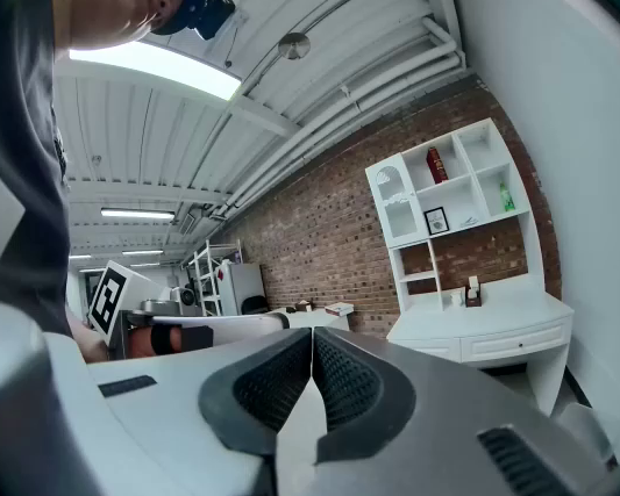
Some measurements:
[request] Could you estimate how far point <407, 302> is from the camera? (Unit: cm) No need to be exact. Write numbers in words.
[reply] one hundred twenty-five centimetres
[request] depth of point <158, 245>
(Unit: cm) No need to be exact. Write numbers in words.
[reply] four hundred twenty-two centimetres
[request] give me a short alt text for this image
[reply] a gripper's view of a room with a brick wall and a white desk with shelves.
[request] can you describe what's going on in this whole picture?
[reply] it's a wide fisheye view of an indoor room with a white ceiling full of pipes and strip lights, and a brick wall along one side. a white desk with shelves stands on the right, and a person in dark clothing is close to the camera on the left. the dark jaws of a gripper are in the foreground.
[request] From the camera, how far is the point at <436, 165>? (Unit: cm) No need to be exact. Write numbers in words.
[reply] ninety-seven centimetres
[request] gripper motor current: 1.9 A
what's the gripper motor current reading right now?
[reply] the gripper motor current is 1.9 A.
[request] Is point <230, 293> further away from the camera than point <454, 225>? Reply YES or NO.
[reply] YES
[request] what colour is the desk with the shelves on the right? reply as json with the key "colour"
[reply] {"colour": "white"}
